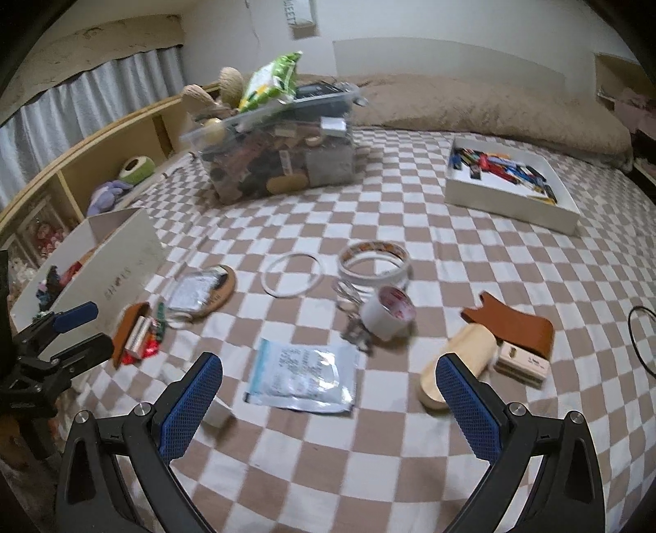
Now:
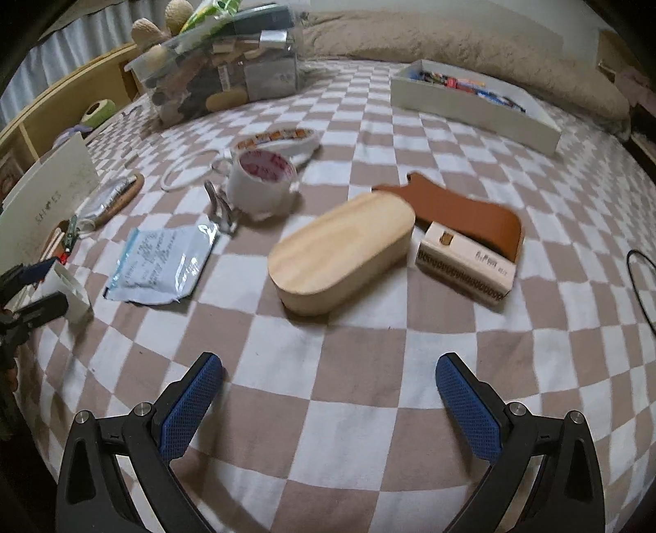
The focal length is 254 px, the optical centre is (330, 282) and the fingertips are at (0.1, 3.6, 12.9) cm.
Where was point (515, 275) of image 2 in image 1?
[548, 364]
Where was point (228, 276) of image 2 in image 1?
[378, 387]
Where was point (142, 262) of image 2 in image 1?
[291, 375]
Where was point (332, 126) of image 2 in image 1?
[408, 235]
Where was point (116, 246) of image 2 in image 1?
[236, 349]
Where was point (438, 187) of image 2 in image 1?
[501, 306]
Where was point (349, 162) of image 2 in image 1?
[437, 282]
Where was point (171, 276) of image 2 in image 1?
[333, 391]
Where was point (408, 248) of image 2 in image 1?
[490, 359]
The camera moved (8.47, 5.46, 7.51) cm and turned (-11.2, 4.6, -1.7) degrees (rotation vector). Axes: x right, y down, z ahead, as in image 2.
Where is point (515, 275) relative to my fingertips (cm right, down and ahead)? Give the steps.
In image 1: (548, 364)
Lens distortion: too large to triangulate
Depth by eye: about 13.1 cm
Right of the camera: about 11.9 cm
Down from the camera: about -0.5 cm
From the fingertips = (right, down, depth) - fingertips = (11.9, -0.5, 13.1) - (0.1, 3.6, 12.9) = (11.8, -4.1, 0.2) cm
Between the fingers? no
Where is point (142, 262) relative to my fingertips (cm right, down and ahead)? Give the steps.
In image 1: (291, 375)
Lens distortion: too large to triangulate
Depth by eye: about 15.1 cm
Right of the camera: about -14.0 cm
Down from the camera: about -1.5 cm
From the fingertips = (right, down, depth) - fingertips = (-14.0, -1.5, 15.1) - (0.1, 3.6, 12.9) = (-14.1, -5.1, 2.2) cm
Between the fingers? no
